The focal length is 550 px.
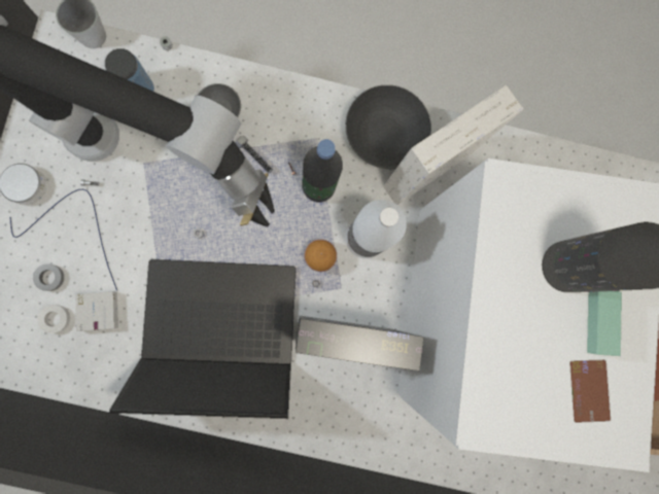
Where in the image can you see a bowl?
[386, 125]

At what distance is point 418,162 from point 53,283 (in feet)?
2.584

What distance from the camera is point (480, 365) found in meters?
0.777

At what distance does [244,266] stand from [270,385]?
261 mm

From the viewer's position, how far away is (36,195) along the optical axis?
3.805ft

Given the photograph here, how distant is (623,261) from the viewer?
60.5 cm

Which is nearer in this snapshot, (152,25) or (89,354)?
(89,354)

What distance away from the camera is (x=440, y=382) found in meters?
0.885

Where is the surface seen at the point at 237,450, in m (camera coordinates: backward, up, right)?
(-1.089, -0.399, -0.181)

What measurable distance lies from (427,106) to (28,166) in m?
0.873

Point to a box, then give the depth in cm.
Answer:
[451,144], 93.7 cm

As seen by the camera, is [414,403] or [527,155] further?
[527,155]

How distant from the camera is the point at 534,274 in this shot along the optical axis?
0.796 meters

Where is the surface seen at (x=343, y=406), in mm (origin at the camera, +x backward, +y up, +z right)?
(-1182, -339, 30)

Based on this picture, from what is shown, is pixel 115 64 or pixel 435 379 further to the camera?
pixel 115 64

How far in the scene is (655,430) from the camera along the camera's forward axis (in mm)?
921

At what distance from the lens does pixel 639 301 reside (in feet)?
2.628

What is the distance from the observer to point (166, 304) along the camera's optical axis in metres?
1.169

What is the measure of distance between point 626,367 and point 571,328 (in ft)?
0.312
